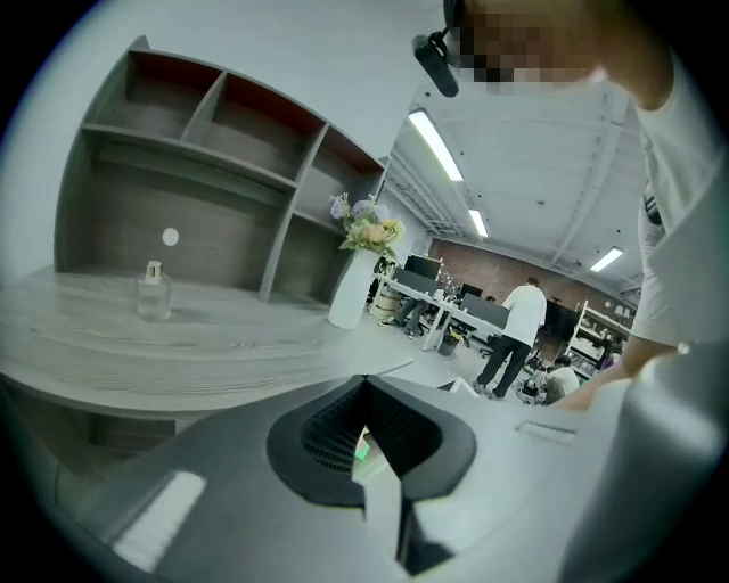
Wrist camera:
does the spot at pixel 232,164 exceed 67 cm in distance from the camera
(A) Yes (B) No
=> B
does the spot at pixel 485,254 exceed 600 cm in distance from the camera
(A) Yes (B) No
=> B
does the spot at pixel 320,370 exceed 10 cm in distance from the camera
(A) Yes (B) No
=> A
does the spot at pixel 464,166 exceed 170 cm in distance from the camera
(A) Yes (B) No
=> A
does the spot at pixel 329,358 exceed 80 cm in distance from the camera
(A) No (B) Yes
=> A
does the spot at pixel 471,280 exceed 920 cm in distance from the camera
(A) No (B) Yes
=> A
